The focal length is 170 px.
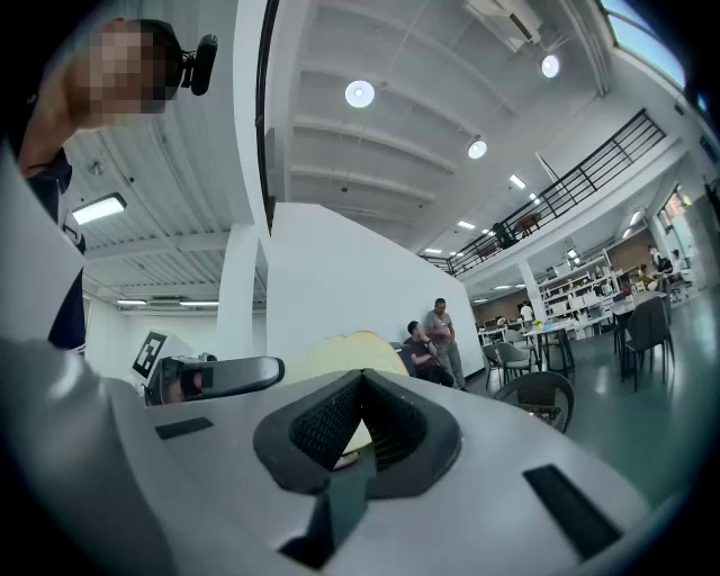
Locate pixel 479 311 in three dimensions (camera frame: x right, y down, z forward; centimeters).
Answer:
(663.5, 131.1, 842.1)

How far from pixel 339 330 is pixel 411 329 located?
103.0 centimetres

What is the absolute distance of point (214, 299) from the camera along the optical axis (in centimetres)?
367.1

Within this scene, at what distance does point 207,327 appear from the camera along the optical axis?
11.990 feet

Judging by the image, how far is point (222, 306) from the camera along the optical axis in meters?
1.17

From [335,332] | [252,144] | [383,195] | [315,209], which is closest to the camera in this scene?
[252,144]

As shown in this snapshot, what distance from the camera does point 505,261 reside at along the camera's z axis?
390.7 cm

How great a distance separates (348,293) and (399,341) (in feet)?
3.57

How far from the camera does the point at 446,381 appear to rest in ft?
6.08

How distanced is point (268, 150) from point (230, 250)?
122.35 inches

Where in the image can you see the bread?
(336,358)

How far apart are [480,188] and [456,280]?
13.121ft

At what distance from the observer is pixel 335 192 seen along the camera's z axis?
543.8cm

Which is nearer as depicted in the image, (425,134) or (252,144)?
(252,144)

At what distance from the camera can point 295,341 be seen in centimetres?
203.1

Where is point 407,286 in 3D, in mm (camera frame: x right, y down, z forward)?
(816, -26, 2956)

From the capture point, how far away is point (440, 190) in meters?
5.90

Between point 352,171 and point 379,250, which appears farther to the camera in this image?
point 352,171
